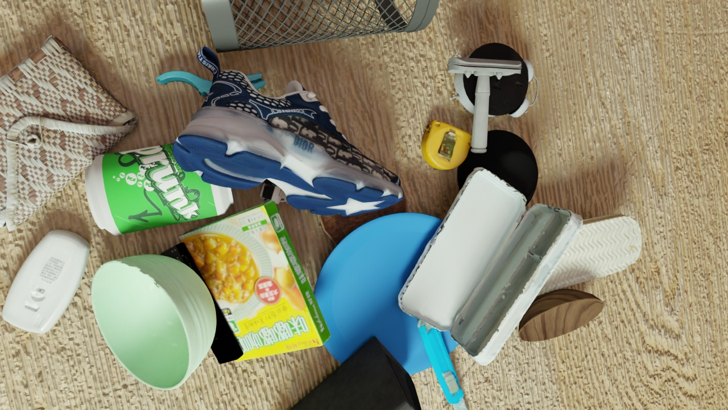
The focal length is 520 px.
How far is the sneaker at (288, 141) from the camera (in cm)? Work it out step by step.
Opposite edges: (192, 116), (402, 197)
True span across the line of sight: about 24.8 cm
Span in the image = sqrt((402 - 192)^2 + (197 - 116)^2) = 225 px
Depth = focal length * true span / span in the image = 520 * 24.8 / 225 = 57.3 cm
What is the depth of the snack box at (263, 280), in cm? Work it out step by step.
Opposite edges: (225, 217), (283, 353)
True span across the line of sight: about 16.9 cm
Span in the image = sqrt((283 - 225)^2 + (353 - 217)^2) = 148 px
Depth = focal length * true span / span in the image = 520 * 16.9 / 148 = 59.4 cm
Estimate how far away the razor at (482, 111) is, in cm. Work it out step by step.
Opposite edges: (482, 58), (482, 153)
True span across the line of sight: about 11.9 cm
Span in the image = 153 - 58 = 95 px
Depth = focal length * true span / span in the image = 520 * 11.9 / 95 = 65.1 cm
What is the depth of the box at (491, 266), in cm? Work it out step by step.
Opposite edges: (571, 211), (476, 362)
True span across the line of sight: about 21.1 cm
Span in the image = sqrt((571 - 476)^2 + (362 - 211)^2) = 178 px
Depth = focal length * true span / span in the image = 520 * 21.1 / 178 = 61.6 cm
